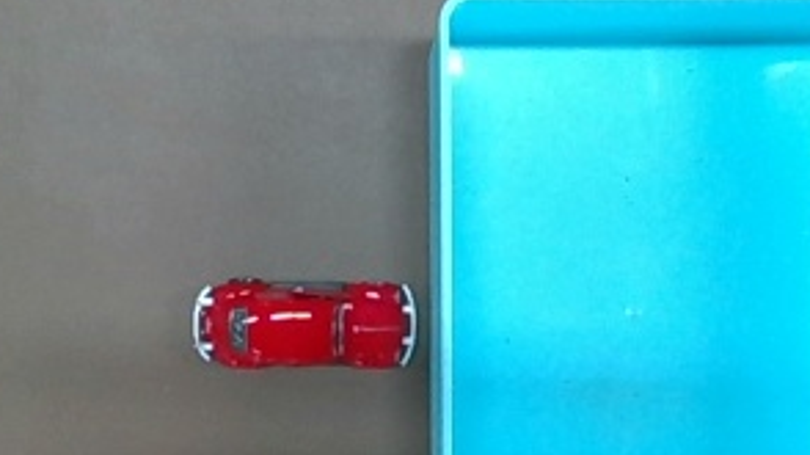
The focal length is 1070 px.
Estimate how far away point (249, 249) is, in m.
0.577
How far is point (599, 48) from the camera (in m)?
0.575
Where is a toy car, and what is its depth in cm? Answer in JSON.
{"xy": [252, 326], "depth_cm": 54.4}
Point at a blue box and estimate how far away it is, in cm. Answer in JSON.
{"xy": [701, 188], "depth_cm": 58.2}
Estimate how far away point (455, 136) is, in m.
0.576
